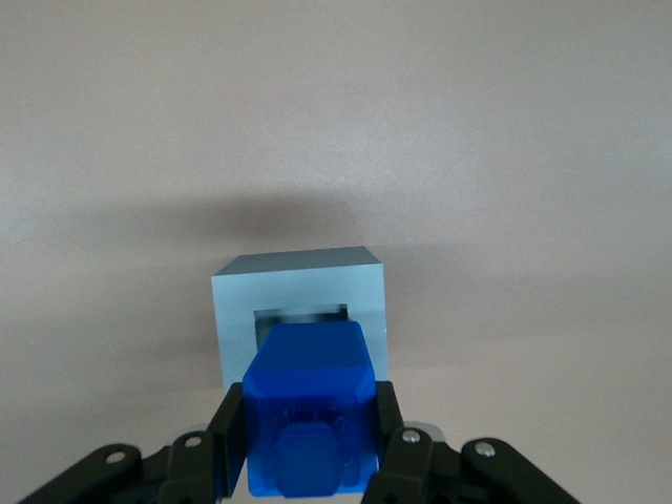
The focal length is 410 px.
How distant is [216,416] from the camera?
0.12 metres

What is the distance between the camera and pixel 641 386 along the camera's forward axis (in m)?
0.32

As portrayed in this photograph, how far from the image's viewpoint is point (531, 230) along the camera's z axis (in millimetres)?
300

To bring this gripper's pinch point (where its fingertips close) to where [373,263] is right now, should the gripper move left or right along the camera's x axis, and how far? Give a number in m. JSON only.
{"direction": "right", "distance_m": 0.027}

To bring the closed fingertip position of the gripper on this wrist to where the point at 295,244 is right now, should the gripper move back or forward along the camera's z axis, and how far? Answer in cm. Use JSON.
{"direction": "forward", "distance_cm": 13.6}

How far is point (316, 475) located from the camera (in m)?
0.13

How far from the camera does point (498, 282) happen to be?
30.3cm

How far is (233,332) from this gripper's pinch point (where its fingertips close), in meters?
0.08

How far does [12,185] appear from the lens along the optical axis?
0.27 metres

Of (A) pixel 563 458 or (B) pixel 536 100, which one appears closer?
(B) pixel 536 100

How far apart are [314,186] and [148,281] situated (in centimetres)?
13.6

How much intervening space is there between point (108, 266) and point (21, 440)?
148 mm

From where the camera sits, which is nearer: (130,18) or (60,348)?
(130,18)

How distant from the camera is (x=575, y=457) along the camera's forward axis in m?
0.33

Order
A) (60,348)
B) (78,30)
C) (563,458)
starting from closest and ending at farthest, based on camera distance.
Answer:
(78,30)
(60,348)
(563,458)

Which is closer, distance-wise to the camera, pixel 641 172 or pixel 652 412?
pixel 641 172

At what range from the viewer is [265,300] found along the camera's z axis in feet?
0.70

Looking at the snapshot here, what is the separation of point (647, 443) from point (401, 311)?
23.6 cm

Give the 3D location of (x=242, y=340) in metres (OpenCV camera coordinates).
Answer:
(-0.053, 0.047, 0.217)

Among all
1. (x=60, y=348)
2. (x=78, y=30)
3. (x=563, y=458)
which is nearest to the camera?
(x=78, y=30)

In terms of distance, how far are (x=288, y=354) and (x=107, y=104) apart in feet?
0.73

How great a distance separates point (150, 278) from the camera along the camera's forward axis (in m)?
0.29

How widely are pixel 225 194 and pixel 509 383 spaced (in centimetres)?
25.8

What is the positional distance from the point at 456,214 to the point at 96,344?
27.8cm

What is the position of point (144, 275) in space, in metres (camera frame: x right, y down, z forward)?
(-0.140, 0.016, 0.286)

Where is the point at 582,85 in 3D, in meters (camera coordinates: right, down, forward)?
(0.174, -0.121, 0.289)

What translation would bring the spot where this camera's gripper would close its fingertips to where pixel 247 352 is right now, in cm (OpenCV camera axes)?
(-4.1, 0.1, 6.4)
